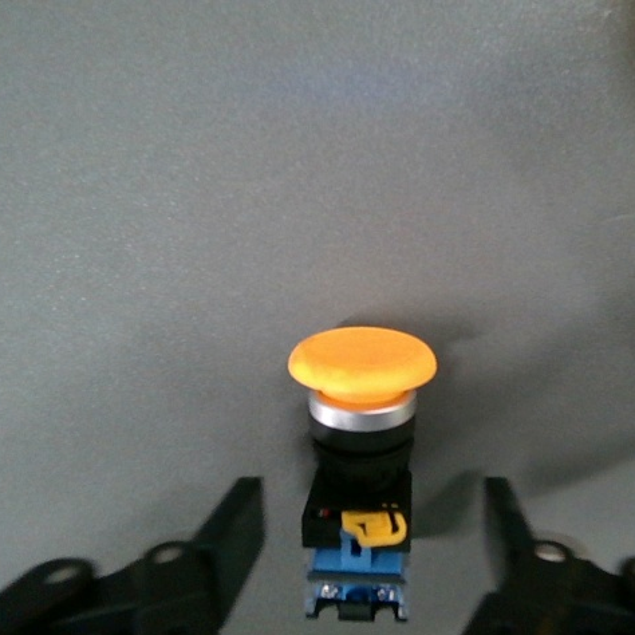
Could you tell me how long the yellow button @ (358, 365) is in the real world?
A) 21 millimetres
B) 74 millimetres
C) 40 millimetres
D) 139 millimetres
C

